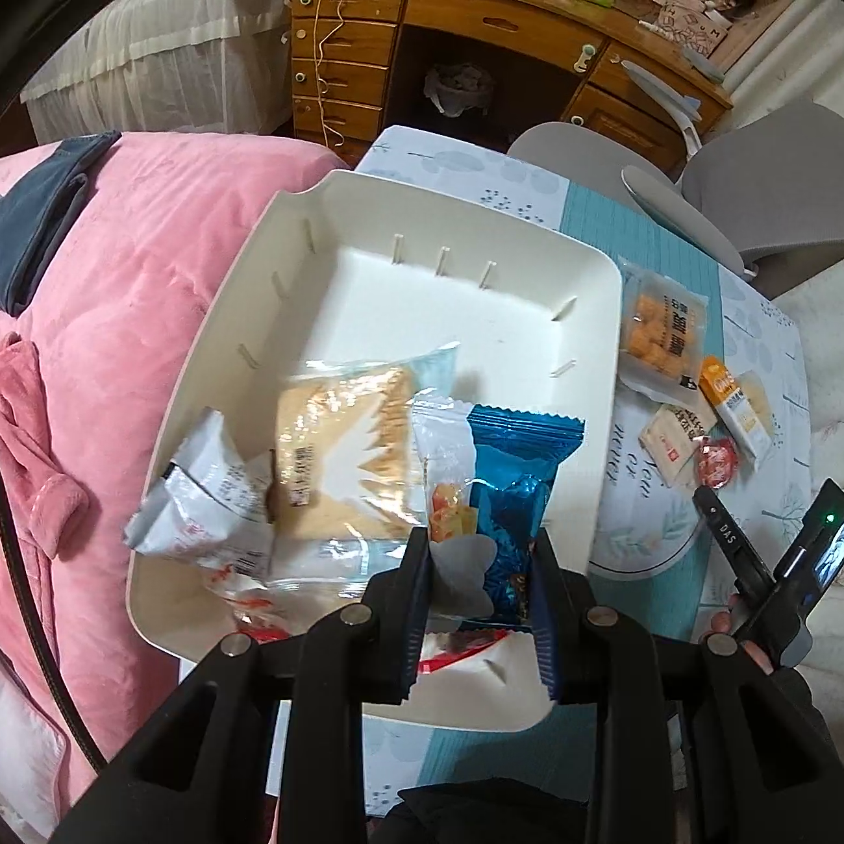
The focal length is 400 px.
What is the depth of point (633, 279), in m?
0.297
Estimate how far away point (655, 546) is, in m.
0.319
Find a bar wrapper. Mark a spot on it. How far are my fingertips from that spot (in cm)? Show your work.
Where the fingertips would meet: at (472, 544), depth ≈ 13.1 cm
Bar wrapper: at (491, 464), depth ≈ 10.5 cm
Ahead = object depth − fingertip depth = 10.5 − 13.1 = -2.6 cm
Right of the fingertips ≈ 0.5 cm
Down from the fingertips ≈ -2.8 cm
Total distance = √(ahead² + right² + down²) = √((-2.6)² + 0.5² + (-2.8)²) = 3.9 cm
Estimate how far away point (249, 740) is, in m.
0.046
